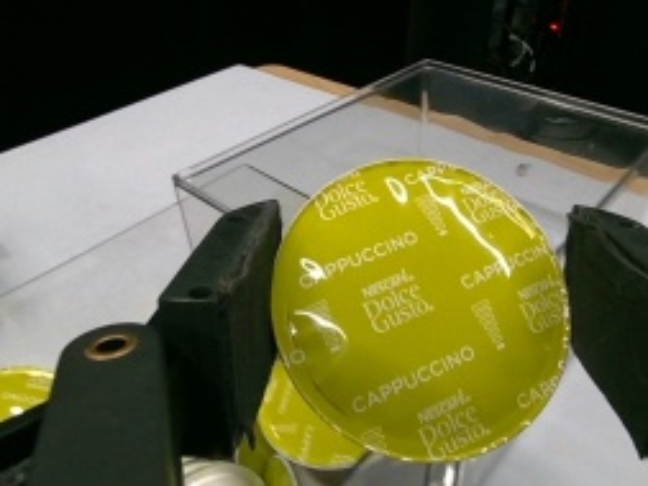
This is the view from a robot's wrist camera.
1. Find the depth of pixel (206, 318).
Pixel (206, 318) sits about 7.0 centimeters away.
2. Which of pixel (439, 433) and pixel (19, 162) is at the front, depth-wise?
Closer: pixel (439, 433)
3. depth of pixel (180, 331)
That's 7.1 centimeters.
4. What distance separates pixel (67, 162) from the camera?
Close to 50.0 centimeters.
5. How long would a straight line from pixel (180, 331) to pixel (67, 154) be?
Around 49.4 centimeters, point to point.
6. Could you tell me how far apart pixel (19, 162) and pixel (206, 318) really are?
The distance is about 50.6 centimeters.
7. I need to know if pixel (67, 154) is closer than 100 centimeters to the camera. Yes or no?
yes
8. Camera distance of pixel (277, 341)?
8.9 centimeters.
